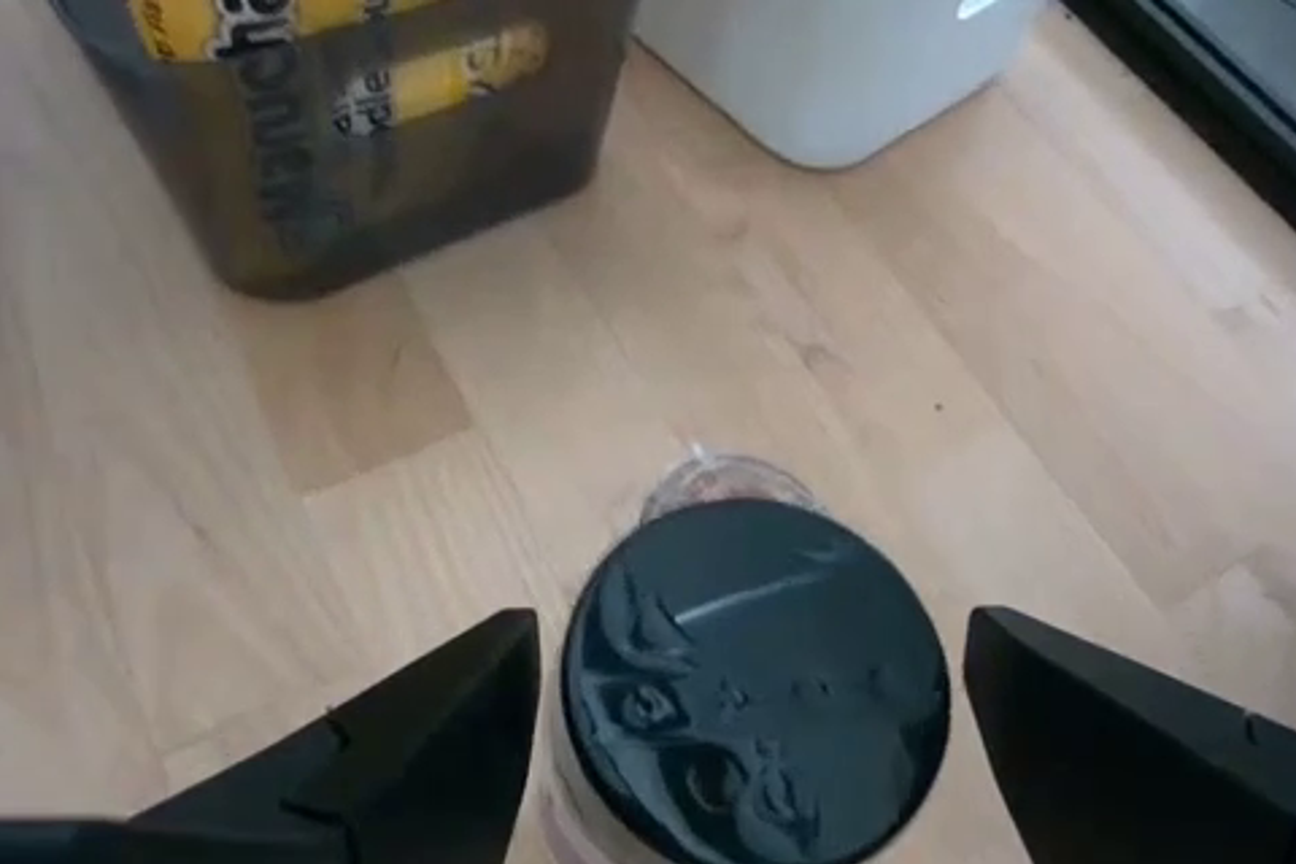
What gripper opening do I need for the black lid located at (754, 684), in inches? 1.6 in
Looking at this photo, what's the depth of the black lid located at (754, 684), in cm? 9.1 cm
